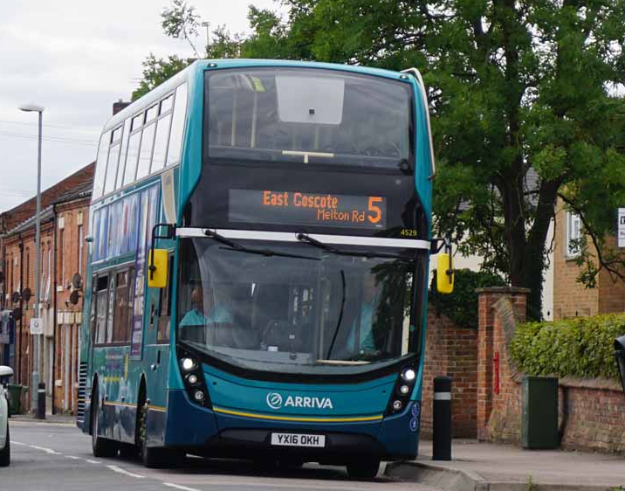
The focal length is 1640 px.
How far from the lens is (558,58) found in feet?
94.0

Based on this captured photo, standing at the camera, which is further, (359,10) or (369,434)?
(359,10)

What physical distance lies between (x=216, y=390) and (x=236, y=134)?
268 centimetres

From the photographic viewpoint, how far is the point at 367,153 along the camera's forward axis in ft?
57.0

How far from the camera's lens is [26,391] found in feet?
220

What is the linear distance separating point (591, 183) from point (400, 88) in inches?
426

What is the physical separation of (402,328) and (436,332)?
11.6m

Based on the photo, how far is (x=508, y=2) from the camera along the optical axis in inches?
1181

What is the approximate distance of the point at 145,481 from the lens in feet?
53.4

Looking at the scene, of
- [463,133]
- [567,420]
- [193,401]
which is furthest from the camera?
[463,133]

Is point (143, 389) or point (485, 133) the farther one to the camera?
point (485, 133)

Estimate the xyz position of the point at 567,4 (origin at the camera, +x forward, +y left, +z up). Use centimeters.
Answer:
(2982, -465, 438)

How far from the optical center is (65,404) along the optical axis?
199 ft

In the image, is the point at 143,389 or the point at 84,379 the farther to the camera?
the point at 84,379

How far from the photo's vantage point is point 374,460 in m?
18.4

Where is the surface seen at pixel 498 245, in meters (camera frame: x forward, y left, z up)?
(33.06, -3.76, 0.01)

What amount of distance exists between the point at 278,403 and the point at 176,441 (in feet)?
3.68

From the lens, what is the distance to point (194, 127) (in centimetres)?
1700

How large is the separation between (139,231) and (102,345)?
3.27 metres

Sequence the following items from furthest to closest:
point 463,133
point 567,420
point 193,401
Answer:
point 463,133 > point 567,420 > point 193,401

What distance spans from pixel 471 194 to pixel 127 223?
861 centimetres

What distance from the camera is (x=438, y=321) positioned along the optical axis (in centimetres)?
2864

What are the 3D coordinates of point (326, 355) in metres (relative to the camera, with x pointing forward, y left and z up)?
(16.95, -0.15, -1.13)
